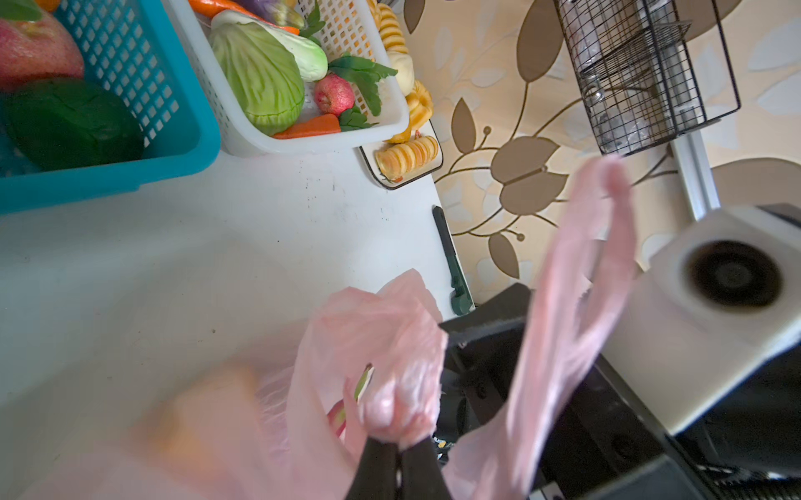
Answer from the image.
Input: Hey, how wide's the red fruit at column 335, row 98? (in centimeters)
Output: 5.3 centimetres
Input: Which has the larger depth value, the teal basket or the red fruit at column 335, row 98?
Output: The red fruit
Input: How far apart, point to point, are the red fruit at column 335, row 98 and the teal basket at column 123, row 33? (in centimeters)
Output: 21.7 centimetres
